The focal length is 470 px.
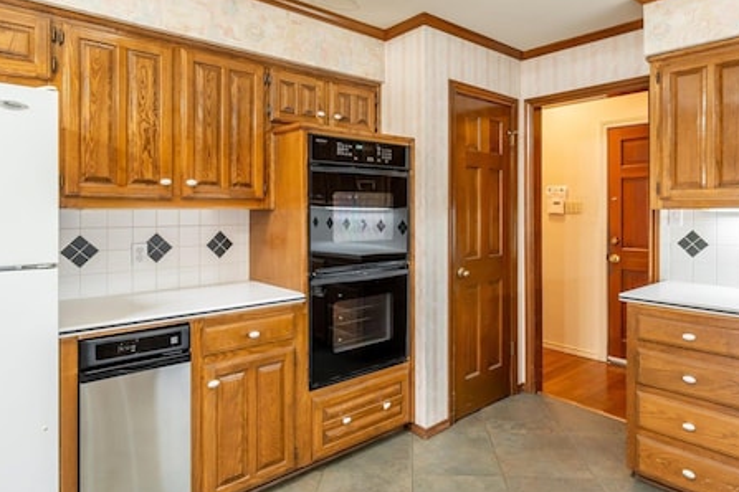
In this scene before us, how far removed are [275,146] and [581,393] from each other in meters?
2.79

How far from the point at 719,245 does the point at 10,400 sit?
3.20m

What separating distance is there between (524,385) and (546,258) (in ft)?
4.57

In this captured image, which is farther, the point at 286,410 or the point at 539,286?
the point at 539,286

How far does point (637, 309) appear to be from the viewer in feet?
7.37

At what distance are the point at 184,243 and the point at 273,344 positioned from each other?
786 mm

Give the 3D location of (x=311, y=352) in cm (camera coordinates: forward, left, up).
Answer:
(246, 28, -53)

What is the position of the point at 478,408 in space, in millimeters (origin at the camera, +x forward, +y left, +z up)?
(3232, -743, -1078)

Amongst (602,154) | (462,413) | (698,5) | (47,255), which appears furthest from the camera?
(602,154)

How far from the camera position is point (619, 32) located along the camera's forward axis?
2.77 metres

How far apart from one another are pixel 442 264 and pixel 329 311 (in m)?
0.80

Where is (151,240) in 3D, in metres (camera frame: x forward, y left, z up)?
(2.51, 1.13, 0.04)

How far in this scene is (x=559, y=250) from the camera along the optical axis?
4.34 m

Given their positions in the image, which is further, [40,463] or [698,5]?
[698,5]

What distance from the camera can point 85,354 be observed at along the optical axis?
1827mm

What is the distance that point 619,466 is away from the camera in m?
2.51

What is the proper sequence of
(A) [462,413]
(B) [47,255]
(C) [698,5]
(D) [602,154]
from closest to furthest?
(B) [47,255] → (C) [698,5] → (A) [462,413] → (D) [602,154]

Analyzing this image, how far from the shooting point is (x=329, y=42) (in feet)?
8.90

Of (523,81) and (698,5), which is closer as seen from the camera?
(698,5)

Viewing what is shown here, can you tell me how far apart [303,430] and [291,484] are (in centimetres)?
26

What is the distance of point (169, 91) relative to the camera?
222cm

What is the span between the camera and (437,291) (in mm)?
2903

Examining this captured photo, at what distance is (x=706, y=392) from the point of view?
2.06 m
